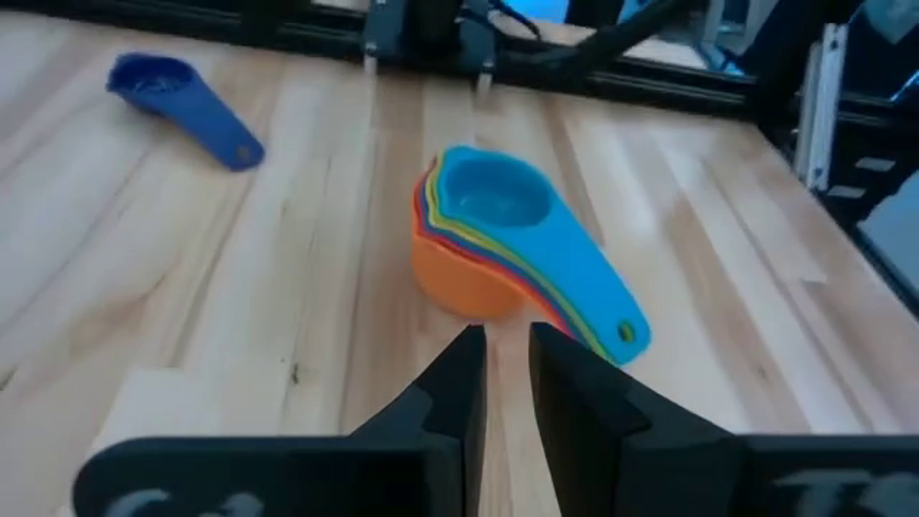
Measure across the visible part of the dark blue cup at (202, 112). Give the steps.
Physical span ≈ 12.1 cm
Edge pixels: (118, 57), (263, 152)
Apparent span = √((263 − 118)² + (152 − 57)²) = 173 px
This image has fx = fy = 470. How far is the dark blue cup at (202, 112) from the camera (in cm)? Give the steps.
Depth = focal length × physical span ÷ apparent span = 470 × 12.1 ÷ 173 = 32.9 cm
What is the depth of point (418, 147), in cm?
35.7
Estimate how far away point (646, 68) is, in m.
0.48
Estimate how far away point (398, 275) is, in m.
0.27
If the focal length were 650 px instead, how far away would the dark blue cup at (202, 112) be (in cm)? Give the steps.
Depth = focal length × physical span ÷ apparent span = 650 × 12.1 ÷ 173 = 45.5 cm
